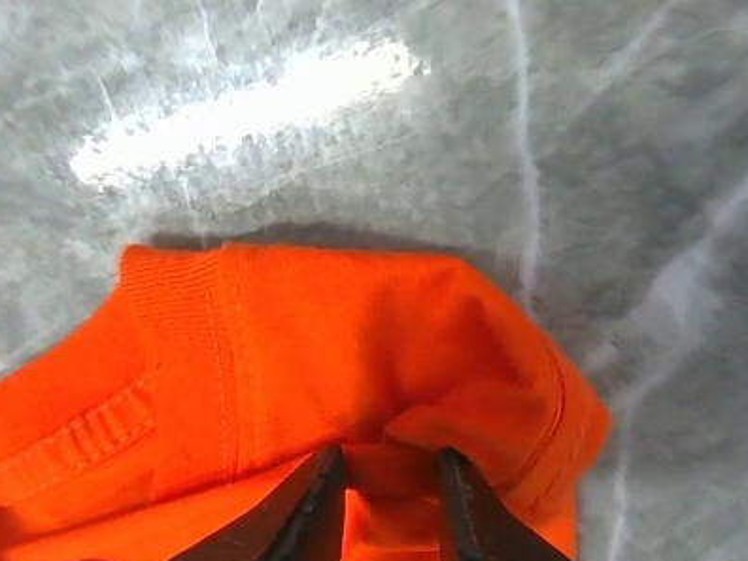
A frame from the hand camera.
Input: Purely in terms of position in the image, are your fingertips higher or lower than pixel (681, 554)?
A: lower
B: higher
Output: B: higher
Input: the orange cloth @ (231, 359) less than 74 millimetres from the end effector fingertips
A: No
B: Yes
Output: B: Yes
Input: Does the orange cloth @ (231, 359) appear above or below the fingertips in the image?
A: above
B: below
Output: A: above
